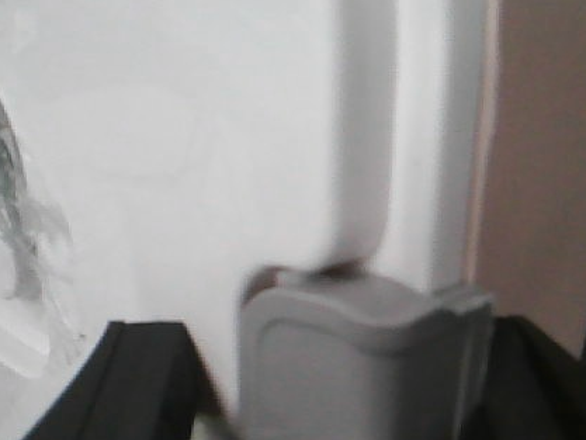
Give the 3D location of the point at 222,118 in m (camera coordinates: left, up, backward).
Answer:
(0.009, 0.013, -0.090)

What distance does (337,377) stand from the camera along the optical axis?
0.083 meters

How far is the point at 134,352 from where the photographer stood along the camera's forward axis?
98 millimetres

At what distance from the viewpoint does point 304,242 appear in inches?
3.37

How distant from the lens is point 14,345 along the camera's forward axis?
16.7 cm

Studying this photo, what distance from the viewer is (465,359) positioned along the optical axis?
0.087 metres

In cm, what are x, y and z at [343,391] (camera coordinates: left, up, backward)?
(-0.6, -2.0, -8.3)

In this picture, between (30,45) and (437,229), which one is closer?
(437,229)

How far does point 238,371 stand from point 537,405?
0.133 ft

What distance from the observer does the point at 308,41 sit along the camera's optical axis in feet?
0.247

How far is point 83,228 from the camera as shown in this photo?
0.121 m

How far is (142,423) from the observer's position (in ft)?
0.275

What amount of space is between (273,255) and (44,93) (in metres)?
0.052

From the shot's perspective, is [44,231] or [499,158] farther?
[44,231]

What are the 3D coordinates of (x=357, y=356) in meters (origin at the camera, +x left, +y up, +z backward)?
(-0.007, -0.015, -0.080)

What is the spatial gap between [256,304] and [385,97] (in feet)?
0.104

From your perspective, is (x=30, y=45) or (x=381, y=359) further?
(x=30, y=45)

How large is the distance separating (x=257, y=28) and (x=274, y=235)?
2.6 cm

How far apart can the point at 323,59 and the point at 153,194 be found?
0.139 ft

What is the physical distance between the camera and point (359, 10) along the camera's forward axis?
0.072 m

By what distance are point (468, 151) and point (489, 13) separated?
0.016m
